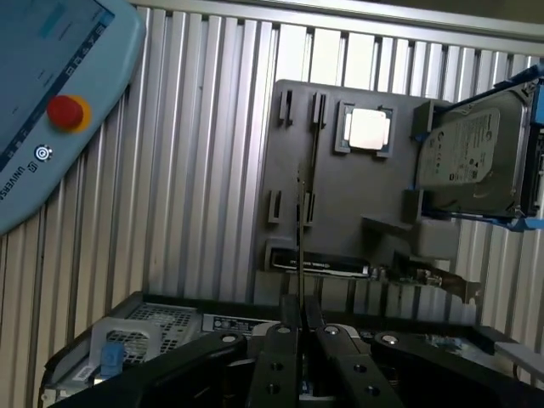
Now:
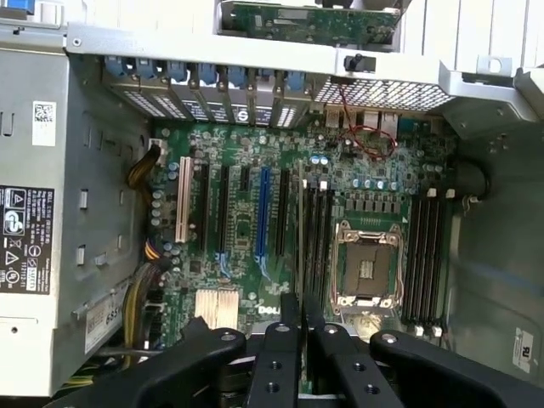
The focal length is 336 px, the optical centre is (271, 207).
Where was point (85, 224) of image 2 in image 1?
out of view
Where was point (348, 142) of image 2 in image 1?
hidden
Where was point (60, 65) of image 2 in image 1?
out of view
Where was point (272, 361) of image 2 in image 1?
on the gripper
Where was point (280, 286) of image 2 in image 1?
out of view
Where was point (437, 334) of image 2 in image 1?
out of view
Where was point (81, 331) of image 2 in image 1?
out of view
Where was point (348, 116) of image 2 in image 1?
hidden
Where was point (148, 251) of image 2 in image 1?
out of view
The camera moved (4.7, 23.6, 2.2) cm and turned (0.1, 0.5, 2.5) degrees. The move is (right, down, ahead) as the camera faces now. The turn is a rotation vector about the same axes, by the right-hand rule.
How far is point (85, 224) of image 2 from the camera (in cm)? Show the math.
Match in image 1: out of view, so can't triangulate
Depth by eye ~ 23.3 cm
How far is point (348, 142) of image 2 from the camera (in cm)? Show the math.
Match in image 1: hidden, so can't triangulate
Depth by eye ~ 35.4 cm
